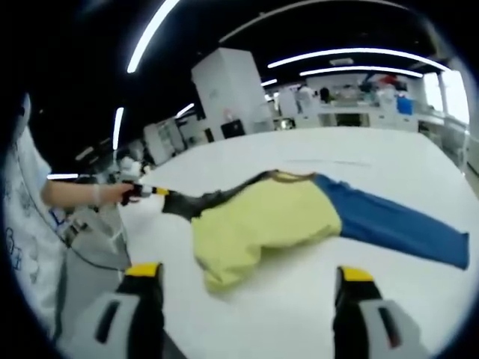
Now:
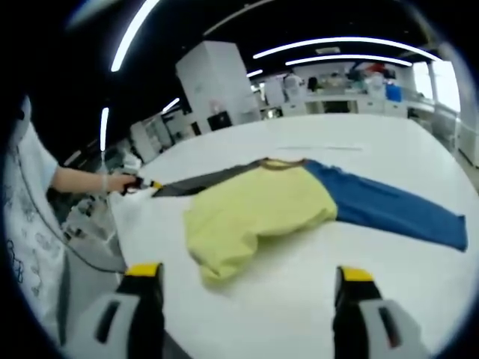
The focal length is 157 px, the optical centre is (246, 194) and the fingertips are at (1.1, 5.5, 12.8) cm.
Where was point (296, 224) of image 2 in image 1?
[300, 237]
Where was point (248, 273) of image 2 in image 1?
[251, 283]
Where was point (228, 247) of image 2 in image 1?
[232, 256]
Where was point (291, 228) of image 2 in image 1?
[295, 241]
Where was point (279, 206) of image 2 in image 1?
[285, 218]
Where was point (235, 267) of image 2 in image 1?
[238, 275]
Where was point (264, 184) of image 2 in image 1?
[273, 196]
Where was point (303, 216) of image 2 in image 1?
[308, 230]
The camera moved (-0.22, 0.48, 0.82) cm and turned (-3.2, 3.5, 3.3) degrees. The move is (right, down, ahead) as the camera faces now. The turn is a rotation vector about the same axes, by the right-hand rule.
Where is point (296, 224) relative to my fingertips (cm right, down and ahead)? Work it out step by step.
Same point in image 1: (300, 237)
Lens distortion: small
Corrected for the turn = (300, 237) rotated by (3.2, -3.5, -3.3) degrees = (291, 224)
Shift in x = 291 - 296 = -5 px, too small to triangulate
Depth by eye ~ 20.7 cm
Right of the camera ~ 6.8 cm
Down from the camera ~ 4.1 cm
From the fingertips = (right, down, depth) - fingertips = (6.8, 4.1, 20.7) - (1.1, 5.5, 12.8) = (5.7, -1.4, 7.9) cm
Between the fingers? no
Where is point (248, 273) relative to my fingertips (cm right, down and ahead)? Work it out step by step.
Same point in image 1: (251, 283)
Lens distortion: too large to triangulate
Depth by eye ~ 19.7 cm
Right of the camera ~ 0.2 cm
Down from the camera ~ 10.9 cm
From the fingertips = (right, down, depth) - fingertips = (0.2, 10.9, 19.7) - (1.1, 5.5, 12.8) = (-0.9, 5.4, 6.9) cm
Between the fingers? no
